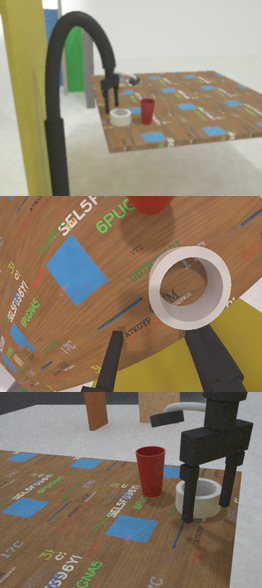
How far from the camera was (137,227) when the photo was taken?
16.8 centimetres

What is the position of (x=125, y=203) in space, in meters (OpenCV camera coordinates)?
(-0.011, -0.124, 0.158)

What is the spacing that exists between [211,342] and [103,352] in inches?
12.68

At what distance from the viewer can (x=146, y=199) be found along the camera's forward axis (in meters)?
0.088

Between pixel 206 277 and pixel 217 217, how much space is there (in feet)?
0.304

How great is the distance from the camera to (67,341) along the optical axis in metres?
0.249

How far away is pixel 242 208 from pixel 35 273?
371mm

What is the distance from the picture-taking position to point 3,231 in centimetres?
19.2

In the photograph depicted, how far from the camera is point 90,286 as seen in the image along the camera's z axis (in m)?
0.203

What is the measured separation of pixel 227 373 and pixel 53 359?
431 millimetres

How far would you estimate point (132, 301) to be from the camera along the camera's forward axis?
7.95 inches

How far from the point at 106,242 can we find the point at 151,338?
168mm

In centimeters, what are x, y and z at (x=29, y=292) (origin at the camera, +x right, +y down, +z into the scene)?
(-20.6, -0.2, 22.5)

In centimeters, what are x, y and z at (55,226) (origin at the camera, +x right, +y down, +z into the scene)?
(-12.4, -10.6, 17.9)

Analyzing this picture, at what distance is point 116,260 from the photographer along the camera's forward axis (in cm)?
18.6

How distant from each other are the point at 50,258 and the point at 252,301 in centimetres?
122.3

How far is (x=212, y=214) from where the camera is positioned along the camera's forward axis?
14.5cm

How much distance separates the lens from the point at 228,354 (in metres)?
0.290
